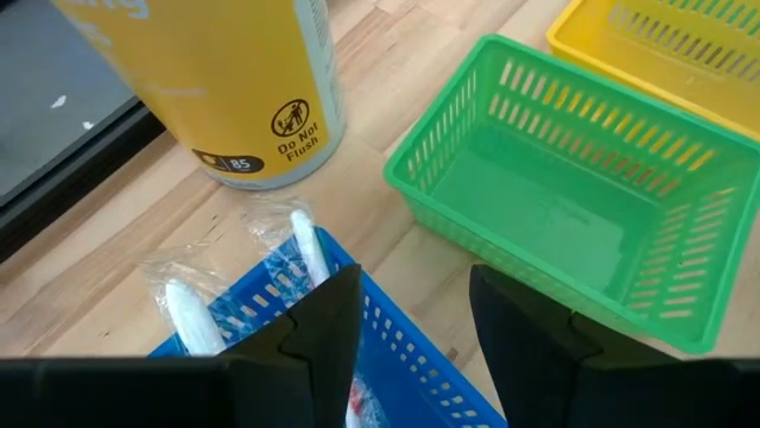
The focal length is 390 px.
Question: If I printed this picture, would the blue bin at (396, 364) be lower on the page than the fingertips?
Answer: yes

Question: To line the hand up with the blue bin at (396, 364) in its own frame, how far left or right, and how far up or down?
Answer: left: 0.4 centimetres and down: 7.5 centimetres

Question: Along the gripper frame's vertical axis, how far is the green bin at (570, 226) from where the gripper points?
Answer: down: 2.7 centimetres

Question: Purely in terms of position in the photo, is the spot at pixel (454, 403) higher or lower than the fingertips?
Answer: lower

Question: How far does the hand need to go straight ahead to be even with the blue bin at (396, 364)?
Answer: 5.4 centimetres

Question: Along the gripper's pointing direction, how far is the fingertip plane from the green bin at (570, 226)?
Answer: 11.5 centimetres

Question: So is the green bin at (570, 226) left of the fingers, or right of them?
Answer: right

